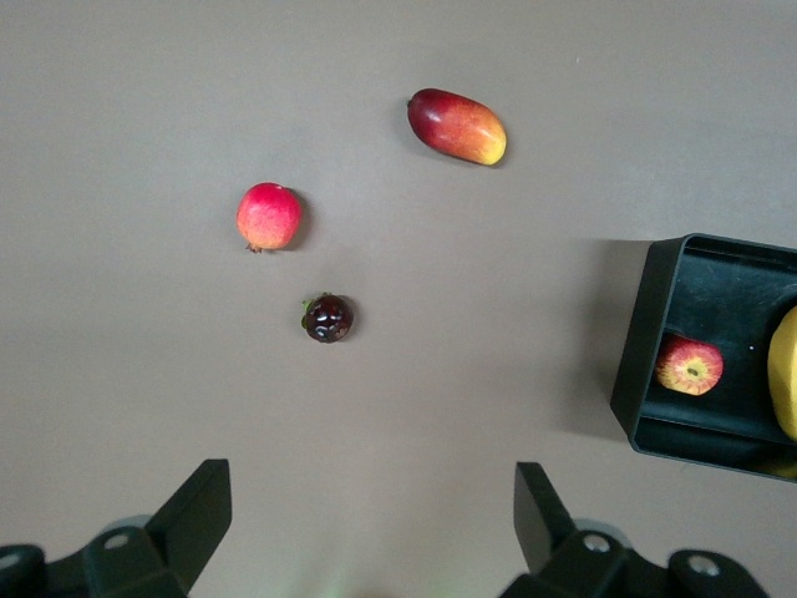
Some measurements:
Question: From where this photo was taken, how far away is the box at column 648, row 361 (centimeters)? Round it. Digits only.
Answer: 52

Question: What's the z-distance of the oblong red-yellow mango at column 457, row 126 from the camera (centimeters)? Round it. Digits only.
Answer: 54

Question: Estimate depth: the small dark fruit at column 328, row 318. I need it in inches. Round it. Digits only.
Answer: 23

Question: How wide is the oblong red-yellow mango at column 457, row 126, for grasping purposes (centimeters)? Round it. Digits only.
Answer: 6

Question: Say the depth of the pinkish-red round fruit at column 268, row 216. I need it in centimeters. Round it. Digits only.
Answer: 56

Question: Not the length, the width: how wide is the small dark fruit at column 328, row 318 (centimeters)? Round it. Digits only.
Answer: 6

